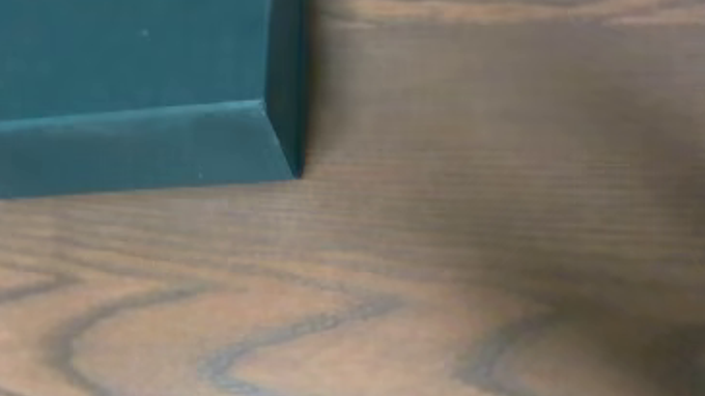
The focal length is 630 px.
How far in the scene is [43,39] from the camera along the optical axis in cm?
32.7

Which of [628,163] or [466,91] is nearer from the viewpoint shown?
[628,163]

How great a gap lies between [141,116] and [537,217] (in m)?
0.214

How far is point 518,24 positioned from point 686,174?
13.3cm

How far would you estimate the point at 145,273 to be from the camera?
0.362 m

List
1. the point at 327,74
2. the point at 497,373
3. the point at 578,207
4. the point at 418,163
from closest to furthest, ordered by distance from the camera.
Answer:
the point at 497,373
the point at 578,207
the point at 418,163
the point at 327,74

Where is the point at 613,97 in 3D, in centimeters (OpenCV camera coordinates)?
(14.8, -5.7, 37.2)

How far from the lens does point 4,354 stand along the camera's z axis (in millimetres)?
351

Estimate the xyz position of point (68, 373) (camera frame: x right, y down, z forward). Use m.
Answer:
(-0.162, 0.100, 0.342)

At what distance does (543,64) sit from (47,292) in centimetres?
32.8

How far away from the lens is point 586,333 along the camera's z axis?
1.051ft

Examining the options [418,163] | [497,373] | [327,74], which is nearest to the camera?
[497,373]

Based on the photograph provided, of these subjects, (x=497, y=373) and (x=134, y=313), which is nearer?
(x=497, y=373)

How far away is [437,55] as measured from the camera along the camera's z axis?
0.399 meters

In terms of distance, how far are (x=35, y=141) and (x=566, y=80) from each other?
0.299 meters

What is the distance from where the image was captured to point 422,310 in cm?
33.5

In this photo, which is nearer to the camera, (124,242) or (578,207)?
(578,207)

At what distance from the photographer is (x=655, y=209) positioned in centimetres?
34.2

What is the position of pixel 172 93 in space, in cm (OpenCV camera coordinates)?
(-8.7, -5.0, 30.4)

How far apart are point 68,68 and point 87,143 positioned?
0.128 feet

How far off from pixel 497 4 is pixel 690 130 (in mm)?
136

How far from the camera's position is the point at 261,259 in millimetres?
357

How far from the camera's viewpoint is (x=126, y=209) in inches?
14.99
